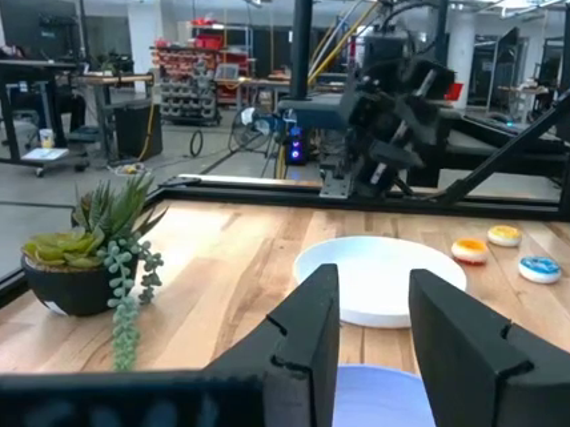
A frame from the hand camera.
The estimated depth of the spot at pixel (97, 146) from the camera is 421 centimeters.
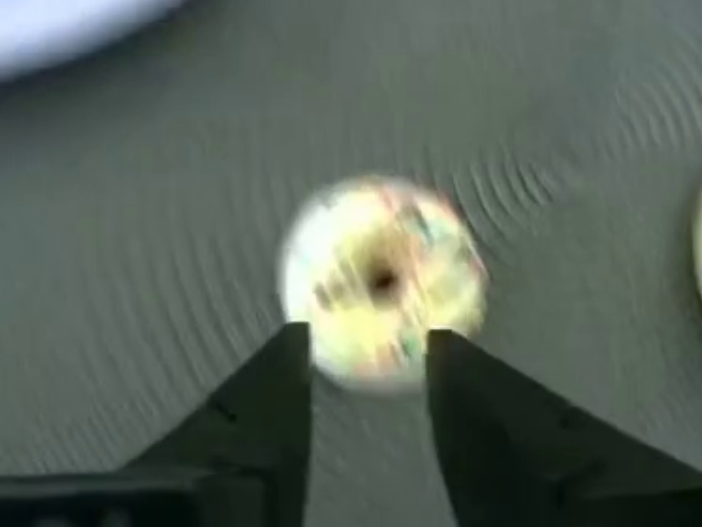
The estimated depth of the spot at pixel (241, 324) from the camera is 17 centimeters.
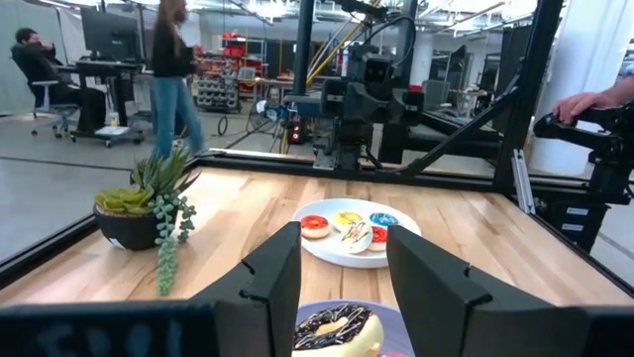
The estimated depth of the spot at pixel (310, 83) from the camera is 116 centimeters.
